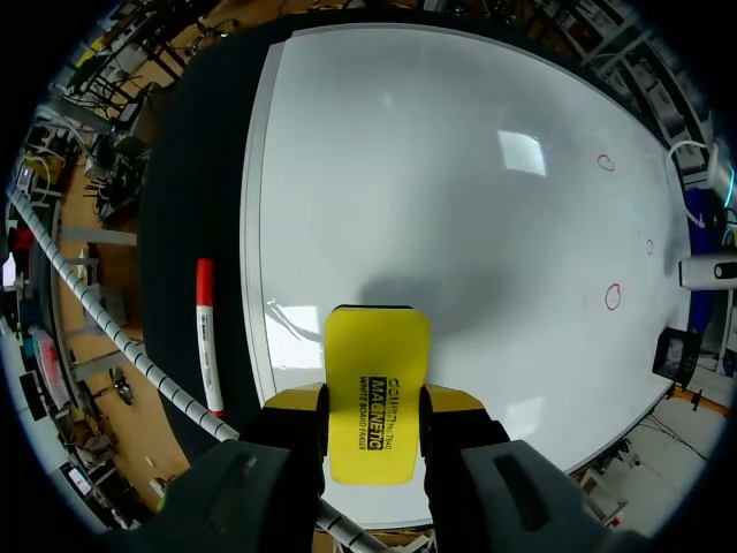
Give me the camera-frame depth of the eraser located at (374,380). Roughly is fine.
10 centimetres.

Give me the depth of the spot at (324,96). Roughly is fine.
16 centimetres.

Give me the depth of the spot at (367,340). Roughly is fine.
10 centimetres.

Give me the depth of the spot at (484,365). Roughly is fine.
17 centimetres.

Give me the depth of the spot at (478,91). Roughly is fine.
16 centimetres.

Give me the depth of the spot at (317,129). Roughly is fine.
16 centimetres.

